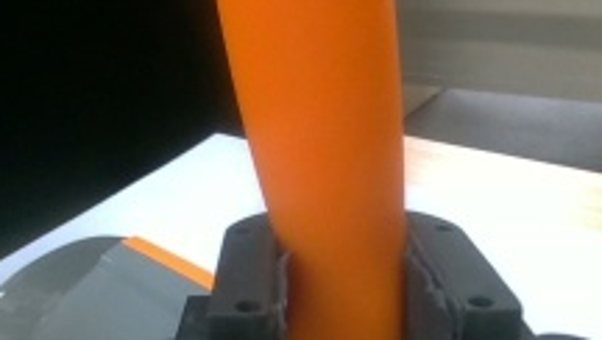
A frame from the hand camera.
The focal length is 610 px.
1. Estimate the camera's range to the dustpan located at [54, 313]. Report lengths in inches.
15.4
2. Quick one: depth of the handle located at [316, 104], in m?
0.085
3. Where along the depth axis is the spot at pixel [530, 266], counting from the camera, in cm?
35.2
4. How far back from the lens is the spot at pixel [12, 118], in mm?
859
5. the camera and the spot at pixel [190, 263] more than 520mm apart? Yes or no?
No
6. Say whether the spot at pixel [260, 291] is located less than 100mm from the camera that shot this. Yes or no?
Yes
